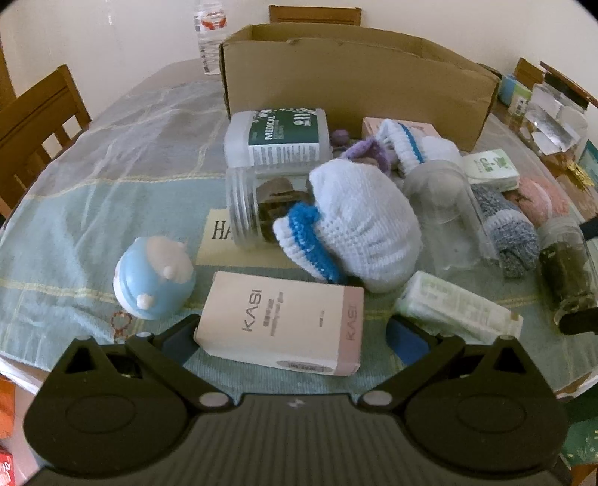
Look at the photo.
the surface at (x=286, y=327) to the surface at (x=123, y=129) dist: 14.3 inches
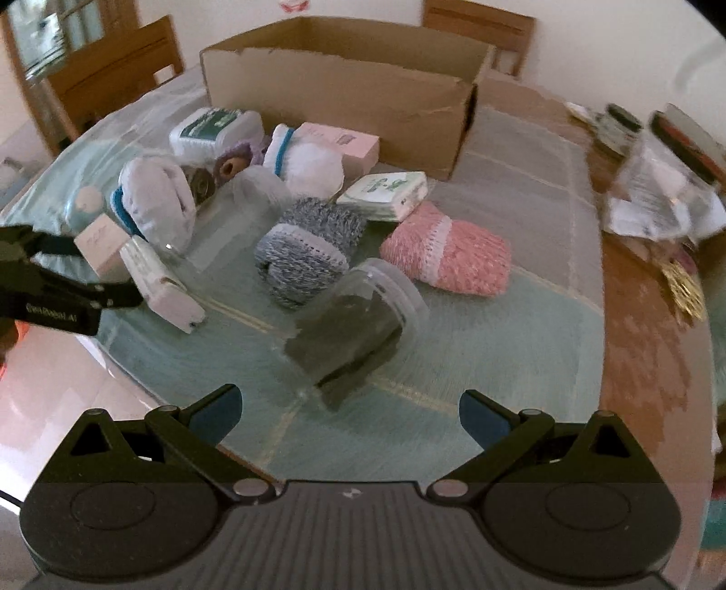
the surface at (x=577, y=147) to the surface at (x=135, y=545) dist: 21.9 inches
